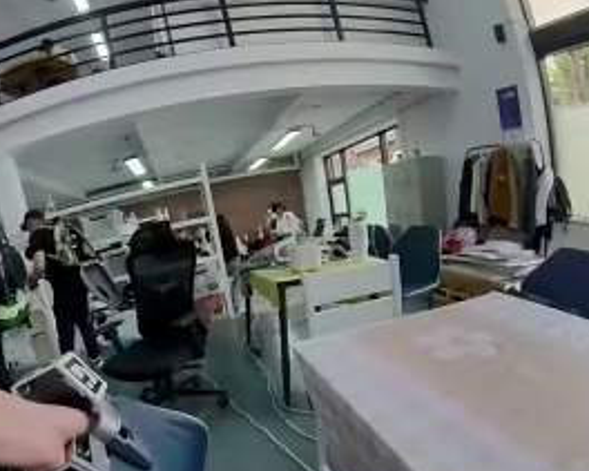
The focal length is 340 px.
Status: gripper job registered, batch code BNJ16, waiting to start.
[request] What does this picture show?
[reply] It shows a busy indoor workspace with tables, chairs, shelves, a clothes rack and a few people, beneath a railed upper level.
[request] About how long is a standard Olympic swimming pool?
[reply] An Olympic swimming pool is 50 metres long.
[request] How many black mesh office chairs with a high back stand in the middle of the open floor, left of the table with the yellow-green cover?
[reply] There is one.
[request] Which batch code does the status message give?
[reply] BNJ16
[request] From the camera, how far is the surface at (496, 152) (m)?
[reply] 3.7 m.
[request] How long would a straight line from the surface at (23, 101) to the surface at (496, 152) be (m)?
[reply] 4.8 m.
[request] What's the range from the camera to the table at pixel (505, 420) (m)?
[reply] 0.4 m.
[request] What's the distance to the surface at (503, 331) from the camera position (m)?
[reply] 0.7 m.
